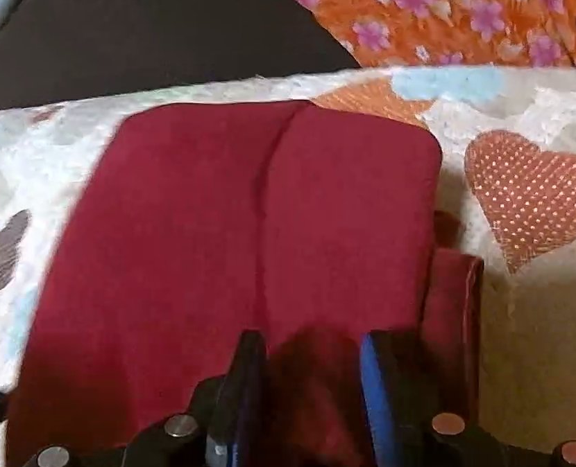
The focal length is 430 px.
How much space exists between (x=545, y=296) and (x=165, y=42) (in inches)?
15.31

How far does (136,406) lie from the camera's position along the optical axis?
6.03 inches

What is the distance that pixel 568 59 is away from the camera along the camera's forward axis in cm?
27.7

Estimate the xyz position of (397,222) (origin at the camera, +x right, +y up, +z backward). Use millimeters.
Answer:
(40, 4, -154)

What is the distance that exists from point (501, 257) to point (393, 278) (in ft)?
0.283

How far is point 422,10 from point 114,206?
0.881 feet

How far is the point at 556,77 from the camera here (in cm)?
26.1

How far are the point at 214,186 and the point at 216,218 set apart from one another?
17 mm

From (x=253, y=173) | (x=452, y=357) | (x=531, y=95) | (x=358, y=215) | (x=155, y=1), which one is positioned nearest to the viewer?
(x=452, y=357)

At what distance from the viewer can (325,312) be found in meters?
0.149

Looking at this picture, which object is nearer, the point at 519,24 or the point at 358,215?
the point at 358,215

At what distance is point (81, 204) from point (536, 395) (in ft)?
0.811

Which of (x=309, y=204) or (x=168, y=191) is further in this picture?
(x=168, y=191)

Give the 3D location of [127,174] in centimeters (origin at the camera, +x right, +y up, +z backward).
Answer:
(-8.6, 3.1, -21.6)

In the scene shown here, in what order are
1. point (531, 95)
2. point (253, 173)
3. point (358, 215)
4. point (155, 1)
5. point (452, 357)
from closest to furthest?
point (452, 357), point (358, 215), point (253, 173), point (531, 95), point (155, 1)

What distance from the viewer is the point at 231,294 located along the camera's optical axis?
166 mm

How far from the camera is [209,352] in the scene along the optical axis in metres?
0.157

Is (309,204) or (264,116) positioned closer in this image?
(309,204)

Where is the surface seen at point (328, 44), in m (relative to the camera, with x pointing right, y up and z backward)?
(0.034, 0.164, -0.346)

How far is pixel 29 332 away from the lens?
181mm

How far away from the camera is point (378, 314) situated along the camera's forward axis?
0.464 feet

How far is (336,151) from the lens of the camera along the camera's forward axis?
0.181m
